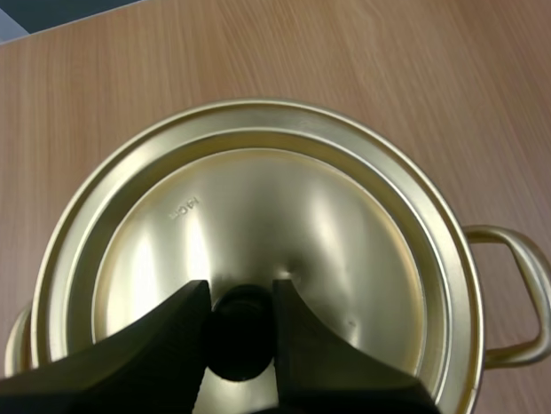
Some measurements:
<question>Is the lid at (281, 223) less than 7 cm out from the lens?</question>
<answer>no</answer>
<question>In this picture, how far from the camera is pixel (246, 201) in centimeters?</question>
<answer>14.7</answer>
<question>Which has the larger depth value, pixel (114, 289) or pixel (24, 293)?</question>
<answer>pixel (24, 293)</answer>
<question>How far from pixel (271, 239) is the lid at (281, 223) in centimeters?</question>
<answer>0.8</answer>
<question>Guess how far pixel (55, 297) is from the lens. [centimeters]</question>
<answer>14.0</answer>
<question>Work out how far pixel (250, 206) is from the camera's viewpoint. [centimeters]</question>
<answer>14.6</answer>
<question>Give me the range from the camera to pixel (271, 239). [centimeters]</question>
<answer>14.5</answer>
